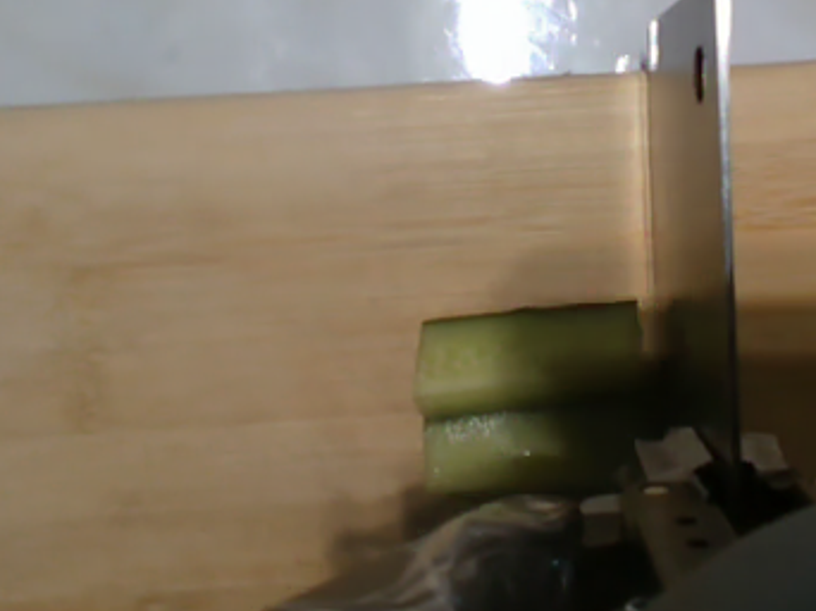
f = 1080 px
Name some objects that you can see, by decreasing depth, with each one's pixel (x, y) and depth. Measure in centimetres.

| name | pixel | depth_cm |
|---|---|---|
| green cucumber piece | [557, 449] | 24.6 |
| green cucumber piece | [528, 356] | 24.5 |

